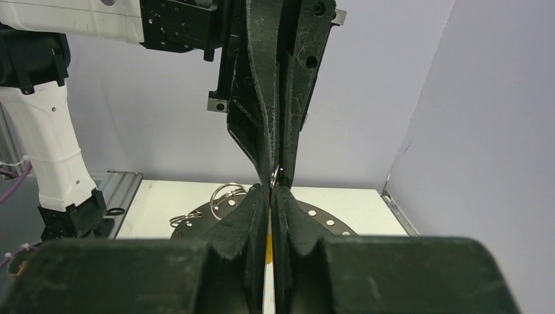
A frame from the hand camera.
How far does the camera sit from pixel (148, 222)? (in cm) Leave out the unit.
64.2
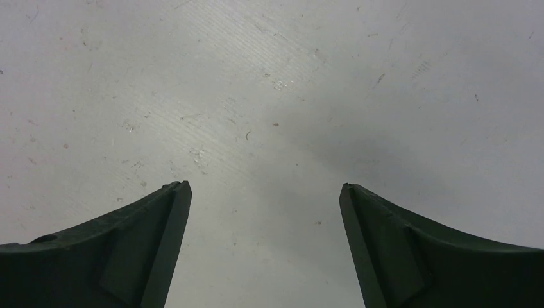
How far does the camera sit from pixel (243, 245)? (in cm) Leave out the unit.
29.2
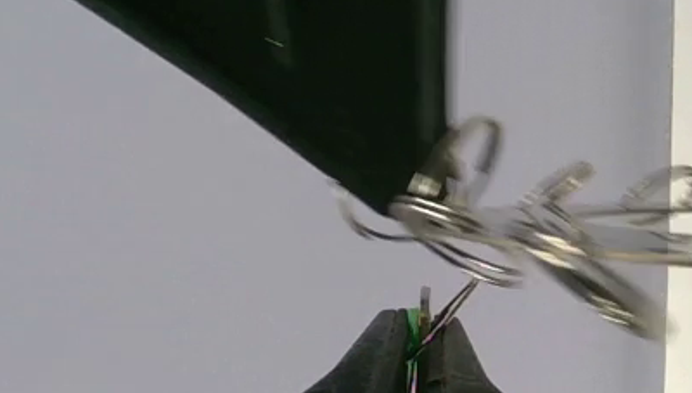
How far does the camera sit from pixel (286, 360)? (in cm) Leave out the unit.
58.9
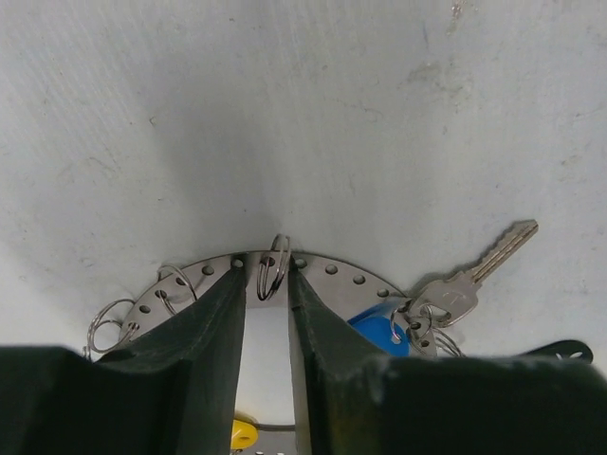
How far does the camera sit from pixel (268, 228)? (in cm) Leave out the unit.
14.2
